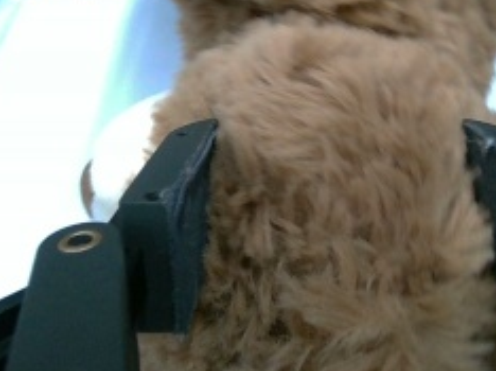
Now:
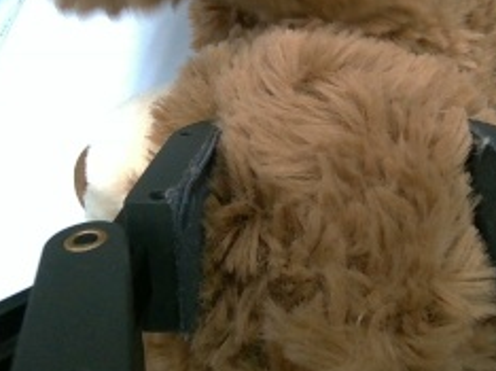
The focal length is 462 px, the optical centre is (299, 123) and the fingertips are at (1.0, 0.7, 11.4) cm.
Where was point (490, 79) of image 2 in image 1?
[467, 57]
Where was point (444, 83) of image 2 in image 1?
[426, 64]
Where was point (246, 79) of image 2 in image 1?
[241, 71]
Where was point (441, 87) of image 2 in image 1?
[424, 68]
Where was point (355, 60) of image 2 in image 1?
[343, 48]
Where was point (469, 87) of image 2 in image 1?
[451, 67]
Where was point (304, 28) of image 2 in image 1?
[293, 24]
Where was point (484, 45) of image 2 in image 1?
[458, 30]
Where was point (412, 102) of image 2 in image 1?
[398, 83]
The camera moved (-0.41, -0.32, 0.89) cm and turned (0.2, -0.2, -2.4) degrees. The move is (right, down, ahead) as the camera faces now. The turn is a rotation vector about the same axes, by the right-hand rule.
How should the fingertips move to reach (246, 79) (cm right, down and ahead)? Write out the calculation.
Match in image 1: (241, 71)
Lens distortion: small
With the camera's turn undone = (241, 71) rotated by (-0.2, 0.2, 2.4) degrees = (245, 70)
Parallax in y = 70 − 79 = -9 px, too small to triangulate
Estimated depth ≈ 10.5 cm
Right of the camera = (x − centre x) × depth / focal length = (246 − 299) × 10.5 / 462 = -1.2 cm
Down from the camera = (y − centre y) × depth / focal length = (79 − 123) × 10.5 / 462 = -1.0 cm
From the fingertips = (right, down, depth) − fingertips = (-1.2, -1.0, 10.5) − (1.0, 0.7, 11.4) = (-2.2, -1.7, -0.9) cm
Would the fingertips close on that exact spot? no
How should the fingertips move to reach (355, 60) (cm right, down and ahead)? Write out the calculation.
Match in image 1: (343, 48)
Lens distortion: small
With the camera's turn undone = (343, 48) rotated by (-0.2, 0.2, 2.4) degrees = (348, 52)
Parallax in y = 52 − 60 = -8 px, too small to triangulate
Estimated depth ≈ 10.5 cm
Right of the camera = (x − centre x) × depth / focal length = (355 − 299) × 10.5 / 462 = 1.3 cm
Down from the camera = (y − centre y) × depth / focal length = (60 − 123) × 10.5 / 462 = -1.4 cm
From the fingertips = (right, down, depth) − fingertips = (1.3, -1.4, 10.5) − (1.0, 0.7, 11.4) = (0.3, -2.1, -0.9) cm
Would the fingertips close on that exact spot? no
